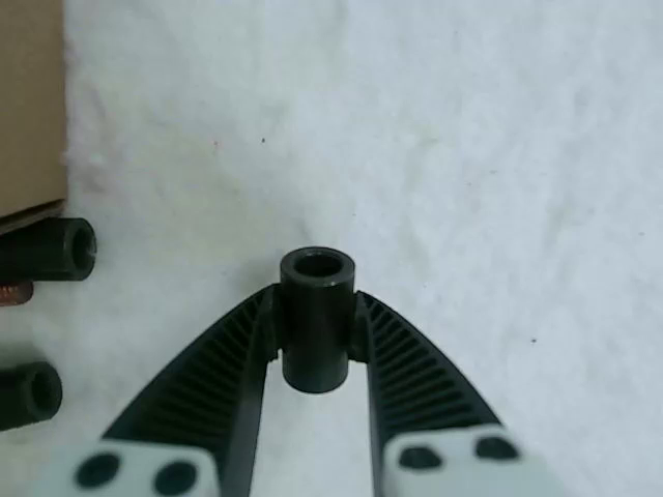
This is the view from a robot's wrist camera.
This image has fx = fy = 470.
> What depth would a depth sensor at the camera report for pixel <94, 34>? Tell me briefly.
13.0cm from the camera.
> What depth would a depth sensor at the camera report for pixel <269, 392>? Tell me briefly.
15.5cm from the camera.
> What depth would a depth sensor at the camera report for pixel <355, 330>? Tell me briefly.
12.1cm from the camera.
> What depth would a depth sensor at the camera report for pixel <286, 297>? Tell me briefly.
12.1cm from the camera.
